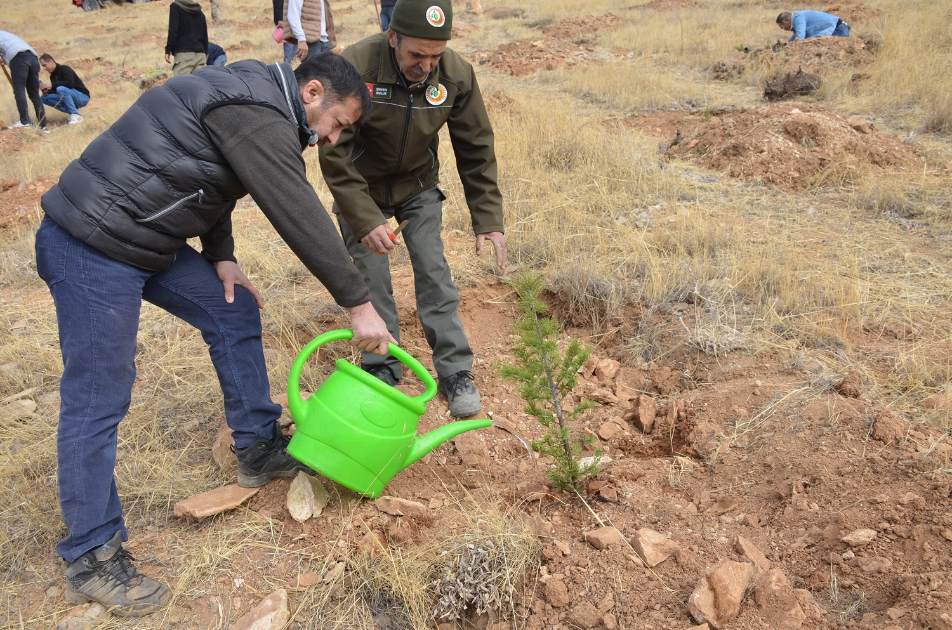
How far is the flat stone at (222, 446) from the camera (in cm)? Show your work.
Edges: (224, 422), (230, 469)
Physical size: about 18.4 cm
Size in pixels = sqrt((230 - 224)^2 + (469 - 422)^2) = 47 px
Focal length: about 630 px
Depth = focal length * physical size / size in pixels = 630 * 18.4 / 47 = 246.6 cm
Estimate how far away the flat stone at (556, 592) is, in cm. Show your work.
Edges: (555, 578), (555, 606)
Physical size: about 8.0 cm
Size in pixels = 606 - 578 = 28 px
Depth = focal length * physical size / size in pixels = 630 * 8.0 / 28 = 180.0 cm
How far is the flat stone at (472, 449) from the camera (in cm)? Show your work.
Edges: (462, 433), (481, 469)
Physical size: about 16.3 cm
Size in pixels = sqrt((481 - 462)^2 + (469 - 433)^2) = 41 px
Depth = focal length * physical size / size in pixels = 630 * 16.3 / 41 = 250.5 cm
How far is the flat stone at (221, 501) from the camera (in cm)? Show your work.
Edges: (174, 514), (258, 488)
Physical size: about 30.2 cm
Size in pixels = sqrt((258 - 174)^2 + (514 - 488)^2) = 88 px
Depth = focal length * physical size / size in pixels = 630 * 30.2 / 88 = 216.2 cm
